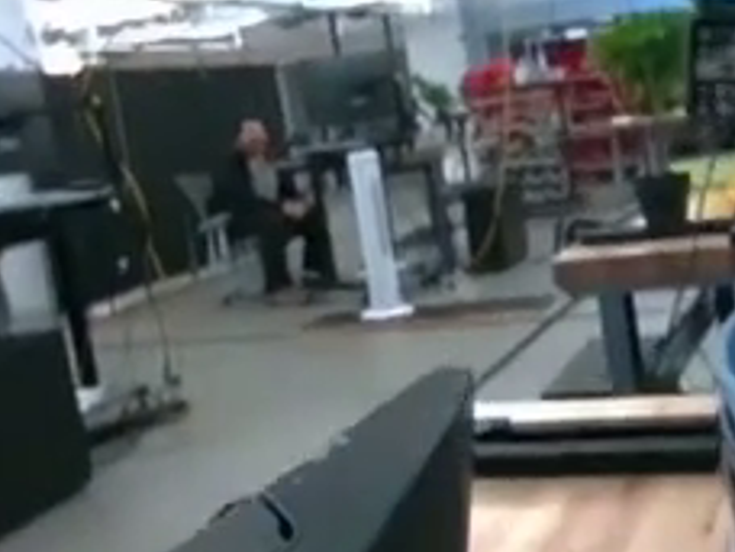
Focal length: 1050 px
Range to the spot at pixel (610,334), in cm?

The camera is 176.3cm from the spot at pixel (610,334).

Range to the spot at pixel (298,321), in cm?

The camera is 550.2cm from the spot at pixel (298,321).

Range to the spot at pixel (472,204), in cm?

The camera is 549.3cm from the spot at pixel (472,204).

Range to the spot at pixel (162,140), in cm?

The camera is 528.5cm from the spot at pixel (162,140).

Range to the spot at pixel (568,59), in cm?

The camera is 525.8cm from the spot at pixel (568,59).

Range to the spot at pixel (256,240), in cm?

The camera is 562.8cm from the spot at pixel (256,240).

